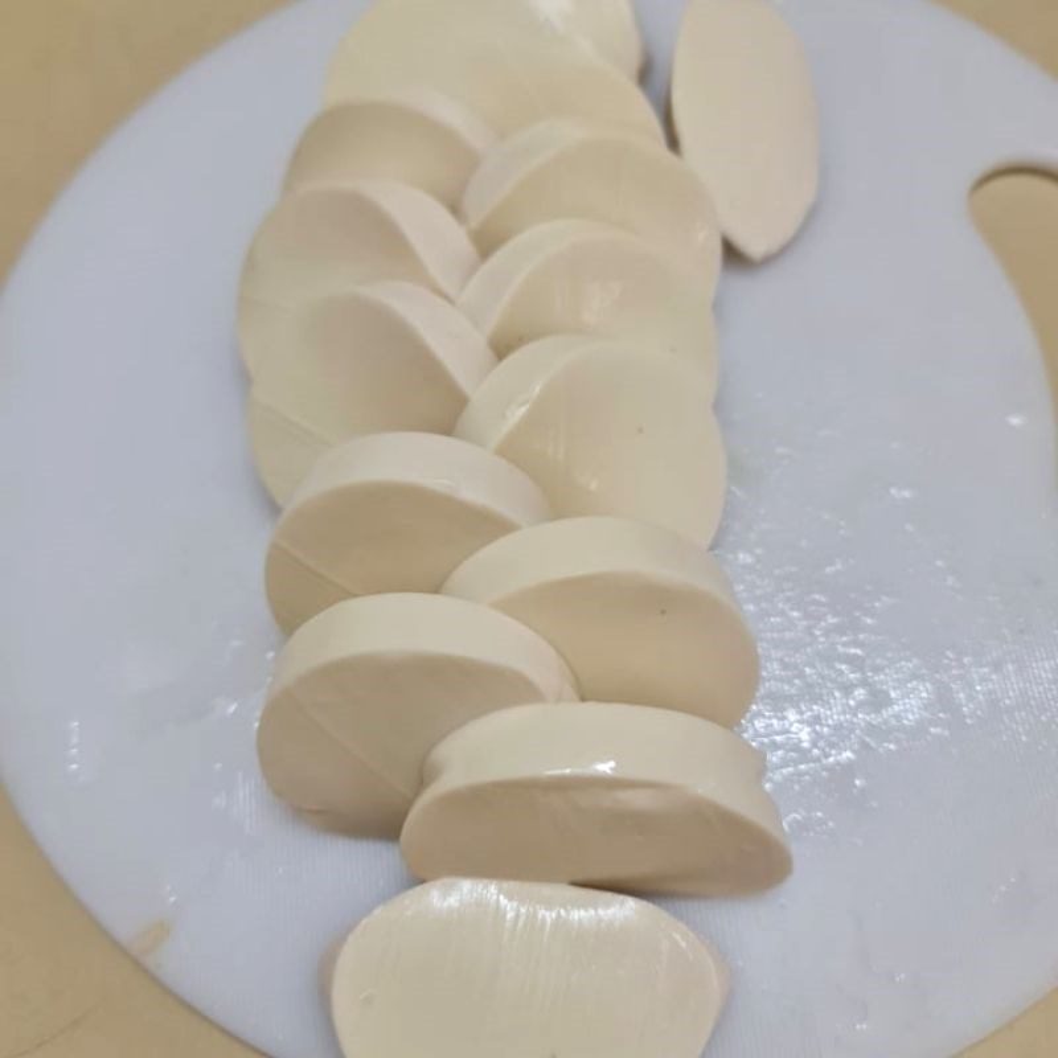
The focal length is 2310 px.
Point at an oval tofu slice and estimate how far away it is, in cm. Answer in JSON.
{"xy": [599, 804], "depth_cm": 37.8}
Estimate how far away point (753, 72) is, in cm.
49.4
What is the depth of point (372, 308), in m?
0.418
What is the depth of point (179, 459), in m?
0.465
